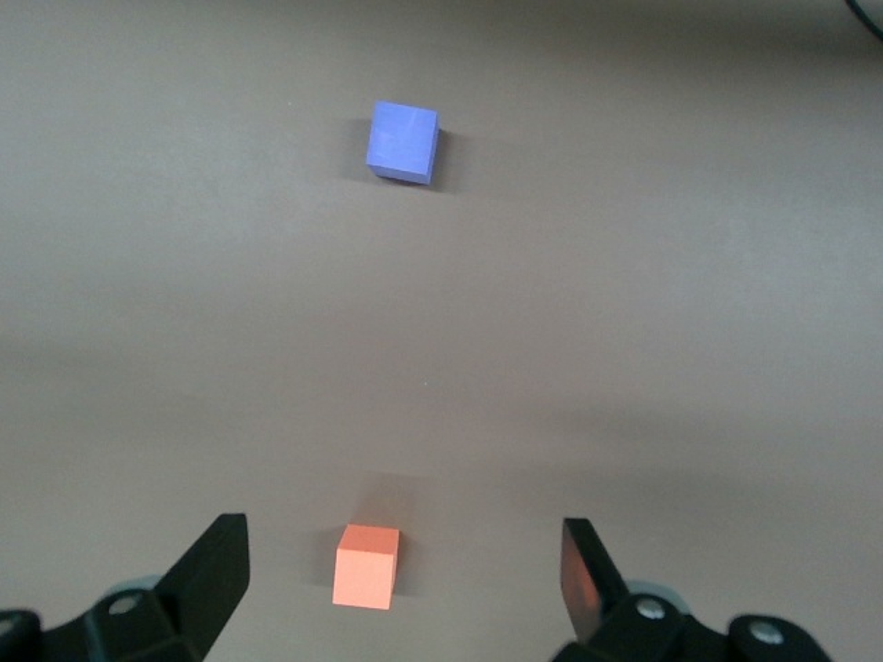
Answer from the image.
Operator: Give the straight-line distance between the blue block and the tool tip.
Robot: 42.4cm, roughly.
